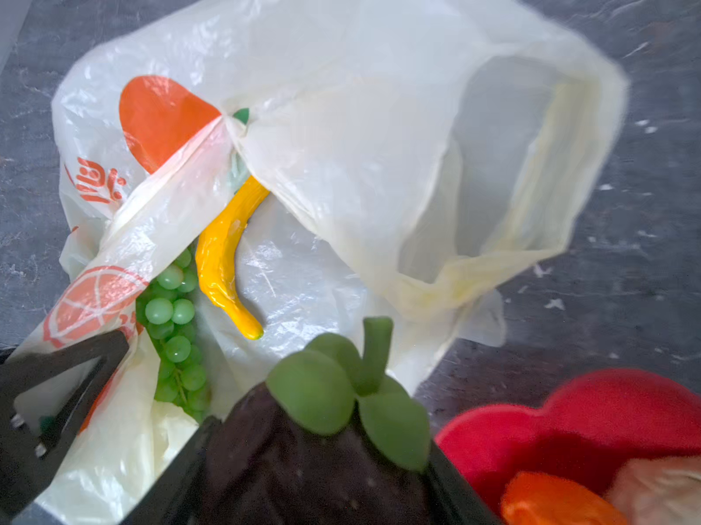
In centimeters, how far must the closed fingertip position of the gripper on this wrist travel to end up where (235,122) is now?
13.2

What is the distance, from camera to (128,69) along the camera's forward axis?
0.420 feet

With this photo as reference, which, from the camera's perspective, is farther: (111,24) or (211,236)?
(111,24)

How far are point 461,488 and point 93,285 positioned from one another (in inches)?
6.84

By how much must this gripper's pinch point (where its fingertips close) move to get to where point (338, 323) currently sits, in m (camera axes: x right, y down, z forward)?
(0.002, -0.005, 0.143)

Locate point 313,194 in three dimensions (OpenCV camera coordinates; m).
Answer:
(-0.018, -0.029, 0.136)

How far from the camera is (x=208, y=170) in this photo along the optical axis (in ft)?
0.48

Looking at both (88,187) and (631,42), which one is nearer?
(88,187)

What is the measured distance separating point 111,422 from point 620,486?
0.982 ft

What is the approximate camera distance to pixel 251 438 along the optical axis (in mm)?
59

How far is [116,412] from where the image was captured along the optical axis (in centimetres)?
16.0

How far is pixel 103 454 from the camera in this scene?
0.498ft

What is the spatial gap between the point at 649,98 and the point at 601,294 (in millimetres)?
145

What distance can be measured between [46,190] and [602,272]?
504 millimetres

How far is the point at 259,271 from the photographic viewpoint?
0.24 meters

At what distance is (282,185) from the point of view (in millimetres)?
138

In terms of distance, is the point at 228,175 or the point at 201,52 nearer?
the point at 201,52

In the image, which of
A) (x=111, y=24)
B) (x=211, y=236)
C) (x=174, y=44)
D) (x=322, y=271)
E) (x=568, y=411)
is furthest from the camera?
(x=111, y=24)

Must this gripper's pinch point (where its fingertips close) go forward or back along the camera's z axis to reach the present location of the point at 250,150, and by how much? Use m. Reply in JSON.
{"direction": "forward", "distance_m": 0.048}

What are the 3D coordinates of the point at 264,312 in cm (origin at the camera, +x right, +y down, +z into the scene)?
(-7.3, 4.0, 24.0)

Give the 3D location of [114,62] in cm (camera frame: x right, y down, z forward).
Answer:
(-11.2, -8.9, 12.7)

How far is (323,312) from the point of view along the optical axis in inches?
9.38

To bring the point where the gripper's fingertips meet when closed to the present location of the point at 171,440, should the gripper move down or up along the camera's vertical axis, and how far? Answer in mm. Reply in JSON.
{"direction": "down", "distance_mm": 54}

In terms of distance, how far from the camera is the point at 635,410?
18.5cm

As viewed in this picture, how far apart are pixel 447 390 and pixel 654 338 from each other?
0.460 feet

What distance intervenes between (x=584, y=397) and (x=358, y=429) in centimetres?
17.7

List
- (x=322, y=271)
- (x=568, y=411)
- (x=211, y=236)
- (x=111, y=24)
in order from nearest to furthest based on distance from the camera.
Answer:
1. (x=568, y=411)
2. (x=211, y=236)
3. (x=322, y=271)
4. (x=111, y=24)
